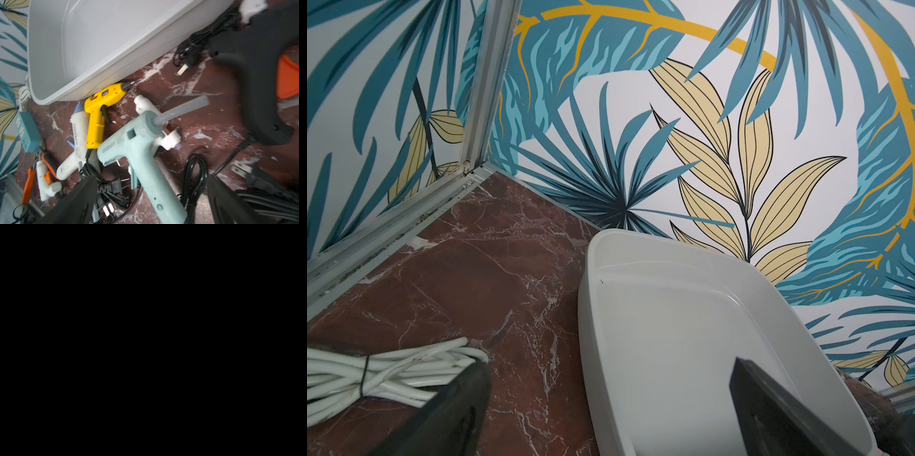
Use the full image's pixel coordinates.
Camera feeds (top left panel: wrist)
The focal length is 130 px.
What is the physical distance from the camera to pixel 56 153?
38.3cm

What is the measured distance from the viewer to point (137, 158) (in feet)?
0.609

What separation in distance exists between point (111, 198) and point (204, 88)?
0.794ft

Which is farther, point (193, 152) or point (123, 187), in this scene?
point (123, 187)

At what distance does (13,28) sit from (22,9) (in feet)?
0.283

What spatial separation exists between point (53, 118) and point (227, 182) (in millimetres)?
481

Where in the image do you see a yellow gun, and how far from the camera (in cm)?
(98, 108), 27.4 cm

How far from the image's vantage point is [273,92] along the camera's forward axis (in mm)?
133

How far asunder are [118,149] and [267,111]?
0.652 feet

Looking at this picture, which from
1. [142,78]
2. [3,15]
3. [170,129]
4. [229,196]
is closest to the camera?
[229,196]

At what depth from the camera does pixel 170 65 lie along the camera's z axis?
0.743 ft

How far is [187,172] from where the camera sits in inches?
7.45

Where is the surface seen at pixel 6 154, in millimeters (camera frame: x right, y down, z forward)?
(-597, 165, 532)

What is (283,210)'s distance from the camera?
0.118 meters

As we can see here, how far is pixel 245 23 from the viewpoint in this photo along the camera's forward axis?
0.539 feet

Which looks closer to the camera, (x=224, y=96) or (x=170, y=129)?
(x=224, y=96)

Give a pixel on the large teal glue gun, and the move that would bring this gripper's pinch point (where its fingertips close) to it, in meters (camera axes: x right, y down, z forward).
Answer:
[139, 139], offset (-0.016, -0.014, 0.082)

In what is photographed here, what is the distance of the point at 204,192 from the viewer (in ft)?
0.614

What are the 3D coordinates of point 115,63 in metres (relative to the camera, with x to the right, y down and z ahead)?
(-0.051, -0.068, 0.188)
